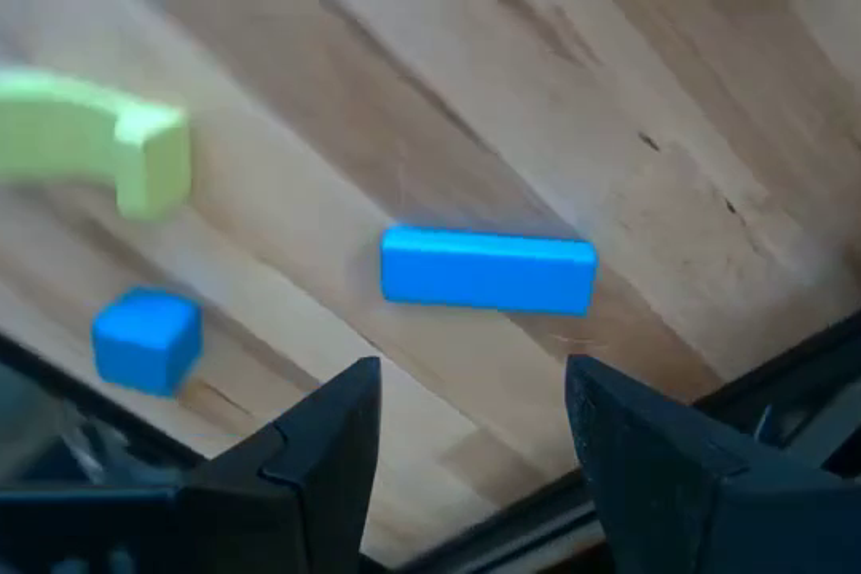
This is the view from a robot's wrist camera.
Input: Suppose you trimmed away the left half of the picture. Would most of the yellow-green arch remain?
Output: no
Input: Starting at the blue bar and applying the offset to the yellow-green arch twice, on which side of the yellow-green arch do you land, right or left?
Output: left
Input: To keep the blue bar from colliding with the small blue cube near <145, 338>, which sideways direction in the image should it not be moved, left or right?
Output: left
